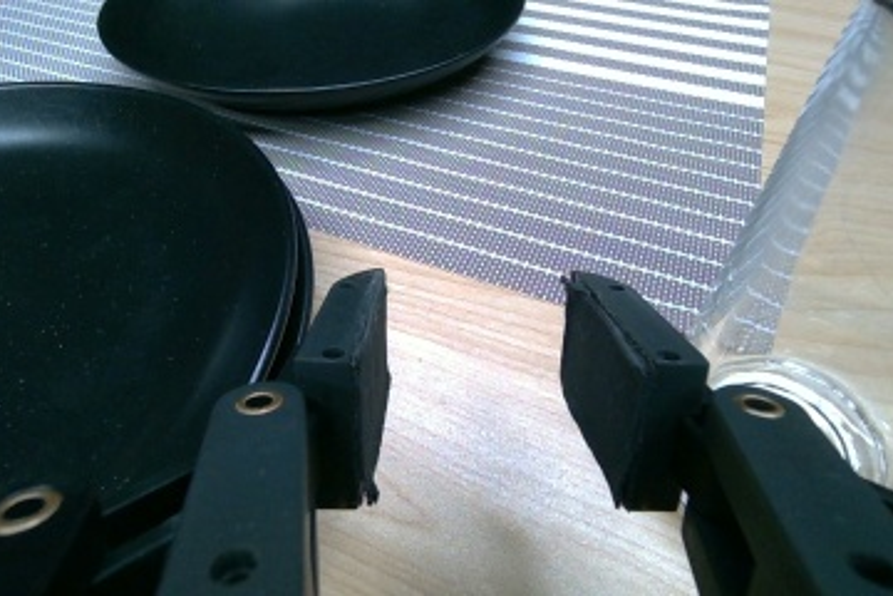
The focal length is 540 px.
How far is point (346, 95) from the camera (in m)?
0.218
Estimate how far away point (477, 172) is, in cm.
21.8
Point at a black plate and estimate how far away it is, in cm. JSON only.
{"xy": [271, 55], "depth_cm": 26.9}
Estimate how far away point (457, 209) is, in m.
0.203
